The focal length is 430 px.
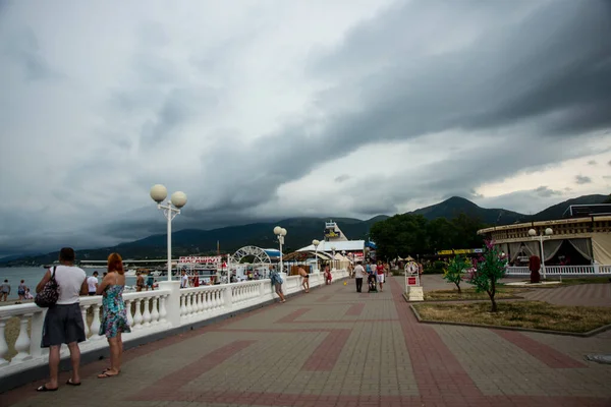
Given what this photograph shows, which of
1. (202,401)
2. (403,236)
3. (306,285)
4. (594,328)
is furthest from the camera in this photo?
(403,236)

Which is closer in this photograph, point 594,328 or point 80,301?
point 80,301

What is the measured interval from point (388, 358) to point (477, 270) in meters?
7.15

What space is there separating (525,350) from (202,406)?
5.48 metres

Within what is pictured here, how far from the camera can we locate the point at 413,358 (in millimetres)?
6941

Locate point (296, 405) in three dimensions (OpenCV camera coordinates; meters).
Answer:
(-0.10, 2.28, 4.82)

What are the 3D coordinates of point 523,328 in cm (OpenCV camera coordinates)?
(474, 271, 928)

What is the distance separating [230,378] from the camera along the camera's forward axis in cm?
607

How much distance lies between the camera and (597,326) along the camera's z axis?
920 centimetres

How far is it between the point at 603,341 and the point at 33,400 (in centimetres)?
919

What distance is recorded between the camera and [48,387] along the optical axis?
18.1ft

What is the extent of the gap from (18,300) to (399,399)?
28418mm

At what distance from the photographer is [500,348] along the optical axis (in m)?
7.50

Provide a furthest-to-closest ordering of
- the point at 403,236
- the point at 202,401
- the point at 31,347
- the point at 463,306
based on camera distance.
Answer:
the point at 403,236
the point at 463,306
the point at 31,347
the point at 202,401

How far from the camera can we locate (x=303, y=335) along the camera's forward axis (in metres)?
9.67

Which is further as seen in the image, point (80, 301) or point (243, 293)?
point (243, 293)

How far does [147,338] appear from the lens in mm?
8992

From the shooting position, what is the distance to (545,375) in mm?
5664

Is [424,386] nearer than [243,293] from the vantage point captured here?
Yes

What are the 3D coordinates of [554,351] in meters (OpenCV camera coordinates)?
(4.14, 2.46, 7.11)

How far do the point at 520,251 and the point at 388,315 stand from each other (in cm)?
2876

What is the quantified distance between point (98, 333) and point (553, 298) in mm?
15988

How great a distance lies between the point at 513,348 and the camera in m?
7.47
